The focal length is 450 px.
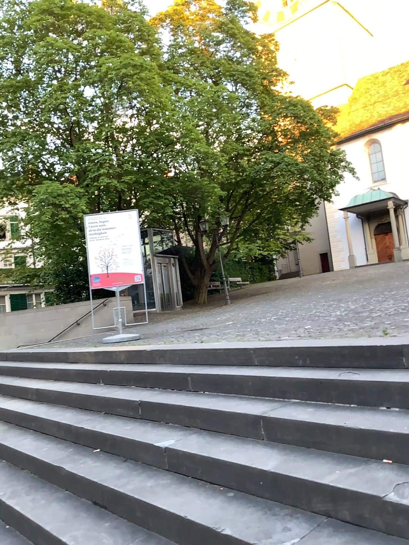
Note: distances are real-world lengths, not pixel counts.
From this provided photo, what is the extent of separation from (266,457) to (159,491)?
24.4 inches

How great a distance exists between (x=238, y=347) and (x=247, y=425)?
1161mm

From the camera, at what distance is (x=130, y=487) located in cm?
259

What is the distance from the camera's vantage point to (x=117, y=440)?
3229mm

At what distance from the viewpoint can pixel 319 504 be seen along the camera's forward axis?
77.2 inches

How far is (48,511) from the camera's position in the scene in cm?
278

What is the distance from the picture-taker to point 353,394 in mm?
2557

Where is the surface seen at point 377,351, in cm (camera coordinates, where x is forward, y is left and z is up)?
(276, -106, -52)

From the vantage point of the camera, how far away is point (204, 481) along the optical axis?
2498 mm

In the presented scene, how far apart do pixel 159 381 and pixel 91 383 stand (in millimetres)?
1048

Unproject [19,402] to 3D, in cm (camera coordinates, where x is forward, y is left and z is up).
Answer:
(470, 191, -141)

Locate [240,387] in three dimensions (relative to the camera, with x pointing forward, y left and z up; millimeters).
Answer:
(3277, -269, -875)

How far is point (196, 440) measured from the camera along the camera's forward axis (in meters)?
2.79

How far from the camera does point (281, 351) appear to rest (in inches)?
133

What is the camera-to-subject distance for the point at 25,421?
4.34 m

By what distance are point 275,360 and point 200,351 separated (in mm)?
950

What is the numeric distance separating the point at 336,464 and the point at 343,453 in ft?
0.41
